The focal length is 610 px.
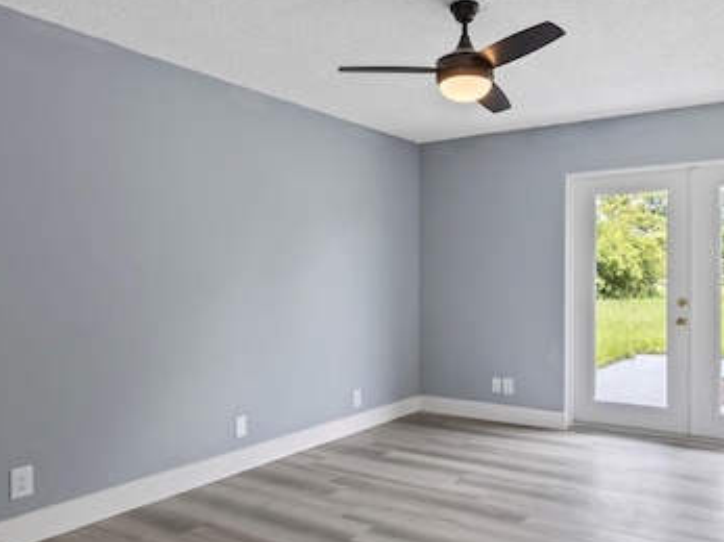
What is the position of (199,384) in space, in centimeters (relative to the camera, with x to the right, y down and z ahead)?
(-97, 70, 389)

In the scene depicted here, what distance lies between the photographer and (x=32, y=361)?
10.3ft

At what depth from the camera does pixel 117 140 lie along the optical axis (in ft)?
11.6

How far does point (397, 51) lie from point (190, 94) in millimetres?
1335

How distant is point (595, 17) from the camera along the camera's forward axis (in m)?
2.83

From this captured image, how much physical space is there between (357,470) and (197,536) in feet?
3.89

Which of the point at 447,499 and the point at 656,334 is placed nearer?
the point at 447,499

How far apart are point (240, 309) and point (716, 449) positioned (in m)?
3.44

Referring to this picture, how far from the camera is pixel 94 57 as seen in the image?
3.44 meters

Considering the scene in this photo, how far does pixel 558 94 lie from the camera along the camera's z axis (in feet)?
13.2

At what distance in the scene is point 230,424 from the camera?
4064 mm

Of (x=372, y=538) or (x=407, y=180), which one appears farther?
(x=407, y=180)

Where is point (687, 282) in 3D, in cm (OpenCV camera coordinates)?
(248, 9, 434)

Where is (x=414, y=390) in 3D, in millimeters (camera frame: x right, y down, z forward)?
(510, 1116, 5629)

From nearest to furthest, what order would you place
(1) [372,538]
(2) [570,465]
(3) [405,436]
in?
(1) [372,538] < (2) [570,465] < (3) [405,436]

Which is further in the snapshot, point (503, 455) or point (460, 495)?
point (503, 455)

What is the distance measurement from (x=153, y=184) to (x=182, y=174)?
21 centimetres

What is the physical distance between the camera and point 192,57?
3.67 m

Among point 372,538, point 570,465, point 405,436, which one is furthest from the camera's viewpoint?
point 405,436

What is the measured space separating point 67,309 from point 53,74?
1.17 metres

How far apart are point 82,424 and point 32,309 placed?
643 mm

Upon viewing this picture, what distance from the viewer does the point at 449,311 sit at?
5.49 m

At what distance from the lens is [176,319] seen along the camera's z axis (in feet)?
12.4
